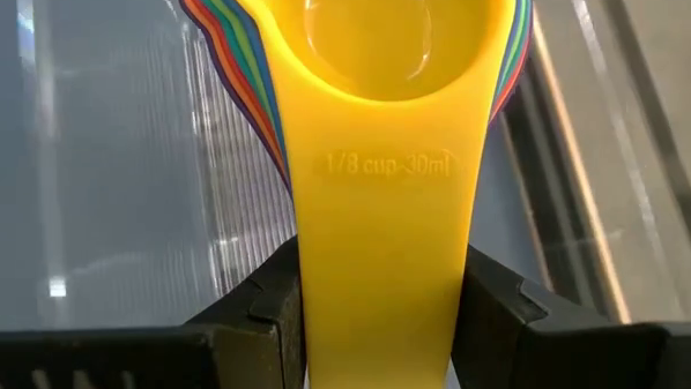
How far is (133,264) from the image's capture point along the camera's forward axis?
169 mm

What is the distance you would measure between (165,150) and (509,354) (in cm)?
16.9

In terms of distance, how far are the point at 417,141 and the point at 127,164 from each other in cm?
15.9

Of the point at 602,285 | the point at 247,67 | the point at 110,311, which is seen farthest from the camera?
the point at 602,285

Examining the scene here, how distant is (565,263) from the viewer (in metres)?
0.192

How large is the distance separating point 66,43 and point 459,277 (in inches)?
8.49

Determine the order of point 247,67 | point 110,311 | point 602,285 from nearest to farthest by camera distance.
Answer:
point 247,67, point 110,311, point 602,285

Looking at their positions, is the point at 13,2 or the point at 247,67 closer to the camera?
the point at 247,67

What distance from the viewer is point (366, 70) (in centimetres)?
7.8

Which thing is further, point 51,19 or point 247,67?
point 51,19

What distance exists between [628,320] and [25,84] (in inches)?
12.29

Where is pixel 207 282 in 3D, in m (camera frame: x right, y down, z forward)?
(-0.062, 0.040, 0.171)

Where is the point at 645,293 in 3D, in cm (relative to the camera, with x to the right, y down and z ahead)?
(15.4, 5.1, 19.2)

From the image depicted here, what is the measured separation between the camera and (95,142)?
17.8 cm

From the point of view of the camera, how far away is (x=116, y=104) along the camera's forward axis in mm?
184

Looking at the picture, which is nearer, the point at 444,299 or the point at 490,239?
the point at 444,299

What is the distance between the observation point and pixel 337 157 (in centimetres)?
6.9

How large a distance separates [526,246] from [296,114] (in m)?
0.170

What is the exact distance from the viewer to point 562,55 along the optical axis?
21.9 centimetres

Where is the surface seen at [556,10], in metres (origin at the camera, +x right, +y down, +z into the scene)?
(0.127, -0.111, 0.226)

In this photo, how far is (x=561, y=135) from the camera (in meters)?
0.206

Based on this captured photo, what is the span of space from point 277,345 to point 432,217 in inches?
1.43

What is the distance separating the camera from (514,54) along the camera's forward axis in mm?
70
